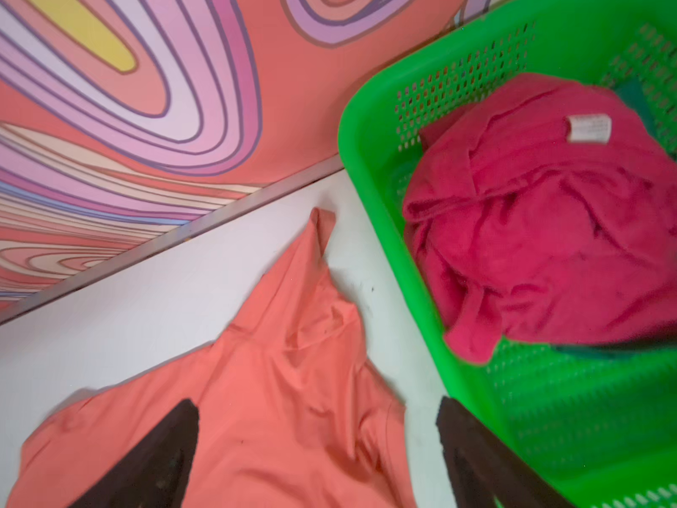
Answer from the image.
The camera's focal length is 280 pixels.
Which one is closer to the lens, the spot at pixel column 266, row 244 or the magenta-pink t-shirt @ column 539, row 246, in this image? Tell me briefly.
The magenta-pink t-shirt @ column 539, row 246 is closer to the camera.

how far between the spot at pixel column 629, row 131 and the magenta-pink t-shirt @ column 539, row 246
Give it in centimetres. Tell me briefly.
I'd say 9.3 centimetres.

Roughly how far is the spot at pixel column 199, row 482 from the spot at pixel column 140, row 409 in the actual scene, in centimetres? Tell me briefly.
That's roughly 10.8 centimetres.

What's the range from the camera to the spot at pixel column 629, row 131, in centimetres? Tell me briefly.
21.4 centimetres.

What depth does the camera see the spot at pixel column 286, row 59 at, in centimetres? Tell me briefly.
Estimated at 26.0 centimetres.

